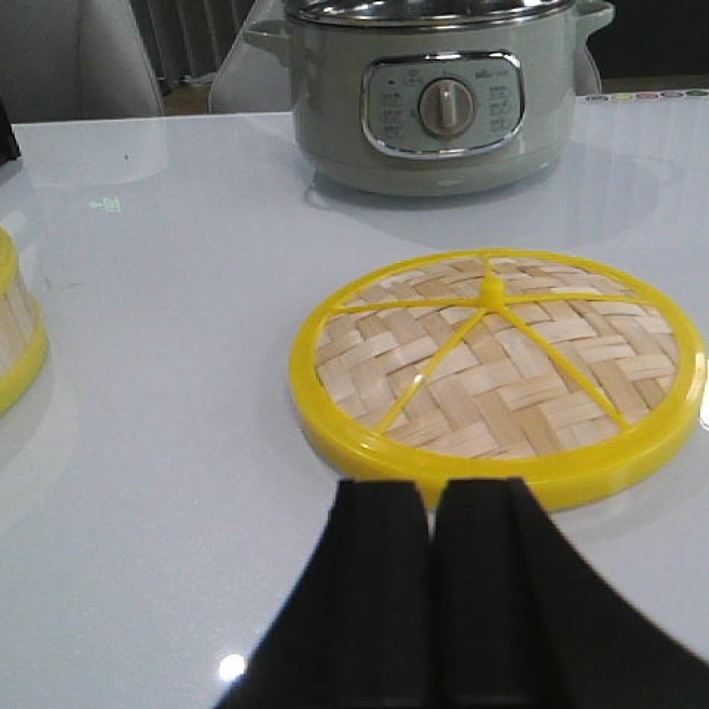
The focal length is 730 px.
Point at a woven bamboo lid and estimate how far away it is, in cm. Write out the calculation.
Position in the image: (541, 368)
Opposite edges: (291, 372), (703, 383)
Span in pixels = sqrt((703 - 291)**2 + (383 - 372)**2) = 412 px
Real span ~ 20.8 cm
Distance = focal length * real span / span in pixels = 730 * 20.8 / 412 = 36.9 cm
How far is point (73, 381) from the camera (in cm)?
41.6
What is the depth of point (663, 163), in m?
0.658
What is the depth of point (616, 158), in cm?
67.3
